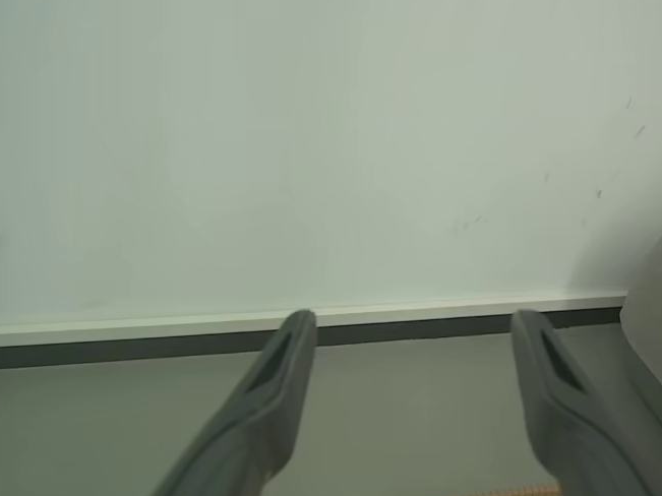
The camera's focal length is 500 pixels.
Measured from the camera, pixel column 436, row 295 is 72 centimeters away.
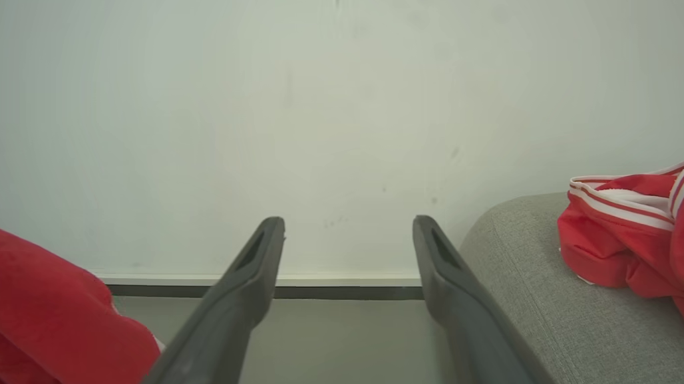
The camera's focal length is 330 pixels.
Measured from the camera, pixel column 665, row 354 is 19 centimeters away.
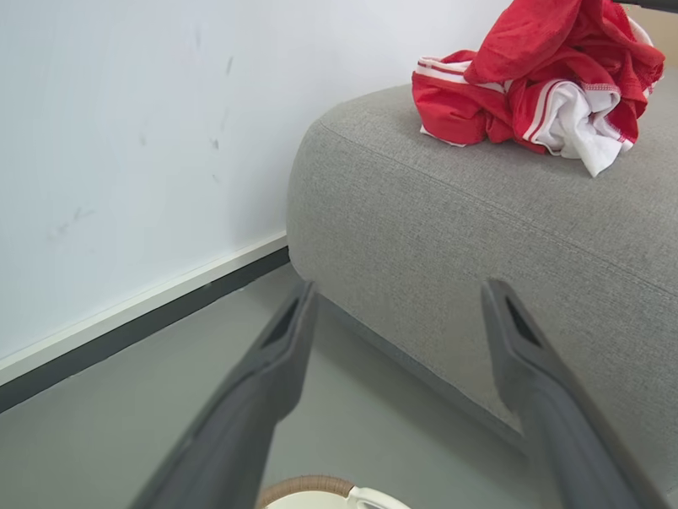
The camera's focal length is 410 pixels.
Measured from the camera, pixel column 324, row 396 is 56 centimeters away.
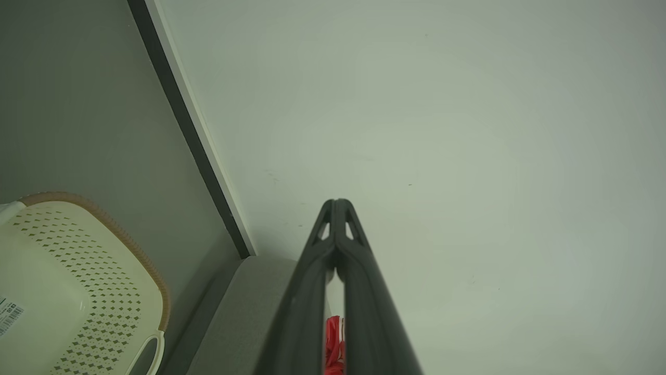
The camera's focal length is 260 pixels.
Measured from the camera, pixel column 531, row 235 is 68 centimeters away.
